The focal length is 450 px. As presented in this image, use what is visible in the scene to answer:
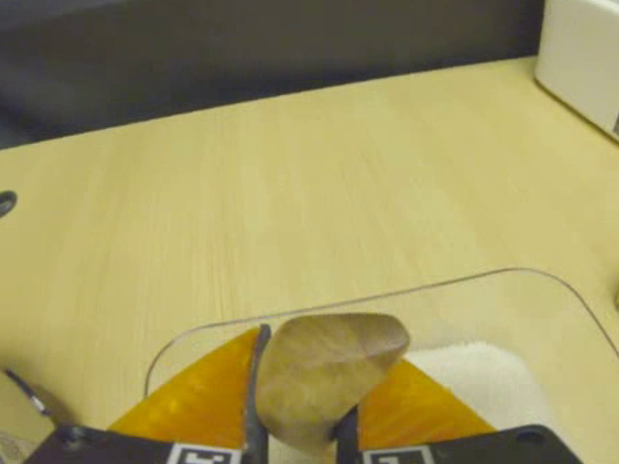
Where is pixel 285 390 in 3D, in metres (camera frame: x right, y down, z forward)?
(-0.005, 0.042, 0.099)

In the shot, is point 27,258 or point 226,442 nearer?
point 226,442

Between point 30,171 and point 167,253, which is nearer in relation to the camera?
point 167,253

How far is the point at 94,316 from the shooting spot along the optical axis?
1.063 ft

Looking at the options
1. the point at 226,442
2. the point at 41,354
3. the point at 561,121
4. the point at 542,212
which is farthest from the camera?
the point at 561,121

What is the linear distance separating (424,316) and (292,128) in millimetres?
297

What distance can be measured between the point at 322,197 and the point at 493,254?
0.16 metres

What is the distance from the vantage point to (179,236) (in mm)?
385

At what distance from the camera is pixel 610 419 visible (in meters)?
0.22

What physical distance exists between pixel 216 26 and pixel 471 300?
478 millimetres

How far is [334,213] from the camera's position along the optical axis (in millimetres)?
390

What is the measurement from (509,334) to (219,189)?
11.77 inches

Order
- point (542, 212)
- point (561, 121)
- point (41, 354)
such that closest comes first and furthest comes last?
point (41, 354) → point (542, 212) → point (561, 121)

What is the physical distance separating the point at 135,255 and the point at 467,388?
11.41 inches

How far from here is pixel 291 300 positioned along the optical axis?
32.7 centimetres

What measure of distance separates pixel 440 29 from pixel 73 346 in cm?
59.4

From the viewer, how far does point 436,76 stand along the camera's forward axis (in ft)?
1.87

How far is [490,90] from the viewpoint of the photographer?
0.53 metres

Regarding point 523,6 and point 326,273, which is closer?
point 326,273

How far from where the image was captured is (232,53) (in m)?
0.55

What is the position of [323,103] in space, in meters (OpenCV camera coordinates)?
(0.019, -0.181, 0.534)

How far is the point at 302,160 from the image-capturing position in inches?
17.68

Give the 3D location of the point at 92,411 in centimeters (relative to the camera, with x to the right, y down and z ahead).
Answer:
(-14.8, 15.0, 26.4)
